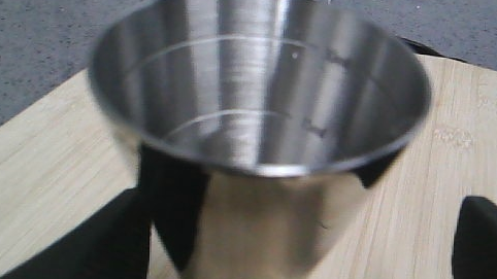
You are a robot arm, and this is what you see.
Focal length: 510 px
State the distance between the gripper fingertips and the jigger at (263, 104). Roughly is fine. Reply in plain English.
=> It's 3 cm.
